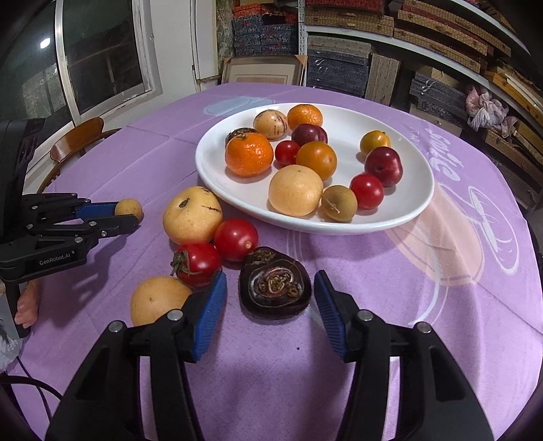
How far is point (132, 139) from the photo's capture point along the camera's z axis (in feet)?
1.089

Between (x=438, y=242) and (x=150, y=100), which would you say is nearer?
(x=438, y=242)

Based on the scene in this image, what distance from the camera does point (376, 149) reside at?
0.567 ft

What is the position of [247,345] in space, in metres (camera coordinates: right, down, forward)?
(-0.013, 0.073, 0.109)

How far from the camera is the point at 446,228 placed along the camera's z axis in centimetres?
14.5

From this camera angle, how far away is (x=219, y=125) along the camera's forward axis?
0.236 meters

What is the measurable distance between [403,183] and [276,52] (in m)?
1.471

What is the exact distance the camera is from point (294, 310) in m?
0.109

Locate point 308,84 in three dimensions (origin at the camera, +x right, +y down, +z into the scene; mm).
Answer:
(258, -920, 1145)

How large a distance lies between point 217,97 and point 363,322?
586mm

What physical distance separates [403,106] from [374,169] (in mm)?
1268

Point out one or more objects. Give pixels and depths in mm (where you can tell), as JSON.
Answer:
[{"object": "white oval plate", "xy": [400, 210]}, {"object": "yellow-orange round fruit", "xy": [157, 298], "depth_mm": 97}, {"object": "large pale yellow fruit", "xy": [191, 215], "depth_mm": 135}, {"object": "dark purple wrinkled fruit", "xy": [275, 283], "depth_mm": 115}, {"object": "wooden chair", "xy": [75, 135]}, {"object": "cable", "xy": [33, 380]}]

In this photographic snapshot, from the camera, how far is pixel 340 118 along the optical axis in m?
0.272

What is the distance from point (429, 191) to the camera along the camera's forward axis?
0.143 metres

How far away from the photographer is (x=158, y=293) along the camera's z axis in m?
0.100

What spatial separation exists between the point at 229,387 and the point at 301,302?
0.067 metres

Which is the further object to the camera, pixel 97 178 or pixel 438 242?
pixel 97 178

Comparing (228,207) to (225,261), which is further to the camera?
(228,207)
